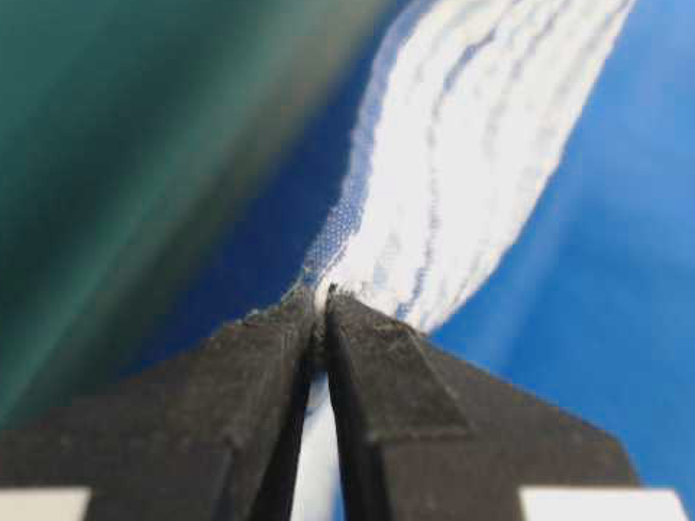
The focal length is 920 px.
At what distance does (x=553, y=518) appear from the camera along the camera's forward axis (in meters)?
0.078

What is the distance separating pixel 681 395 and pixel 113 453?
327 mm

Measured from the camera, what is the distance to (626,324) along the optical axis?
39.8 cm

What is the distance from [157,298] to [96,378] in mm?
48

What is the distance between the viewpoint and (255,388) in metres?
0.110

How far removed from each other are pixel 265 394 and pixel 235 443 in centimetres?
1.6

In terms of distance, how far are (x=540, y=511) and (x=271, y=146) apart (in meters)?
0.412

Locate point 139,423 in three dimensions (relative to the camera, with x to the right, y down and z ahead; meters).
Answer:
(-0.022, 0.017, 0.097)

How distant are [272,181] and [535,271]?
0.141 m

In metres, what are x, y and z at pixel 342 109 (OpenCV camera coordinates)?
(-0.003, -0.081, 0.496)

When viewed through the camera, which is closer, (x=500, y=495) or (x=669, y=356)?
(x=500, y=495)

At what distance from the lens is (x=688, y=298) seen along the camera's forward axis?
0.403 metres

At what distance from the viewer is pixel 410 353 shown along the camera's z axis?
124 millimetres

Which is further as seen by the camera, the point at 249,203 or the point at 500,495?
the point at 249,203

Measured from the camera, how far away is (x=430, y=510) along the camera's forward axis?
0.286 feet

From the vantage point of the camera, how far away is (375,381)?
0.113m

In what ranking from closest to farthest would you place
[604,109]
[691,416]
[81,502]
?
[81,502]
[691,416]
[604,109]

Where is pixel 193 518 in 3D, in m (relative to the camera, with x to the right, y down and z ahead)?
(-0.014, 0.024, 0.085)

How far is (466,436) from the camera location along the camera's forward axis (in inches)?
3.75

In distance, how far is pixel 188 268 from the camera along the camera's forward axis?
44.3 centimetres

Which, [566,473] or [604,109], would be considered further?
[604,109]

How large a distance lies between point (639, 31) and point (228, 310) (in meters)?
0.272

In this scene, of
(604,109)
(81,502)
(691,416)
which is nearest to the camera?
(81,502)
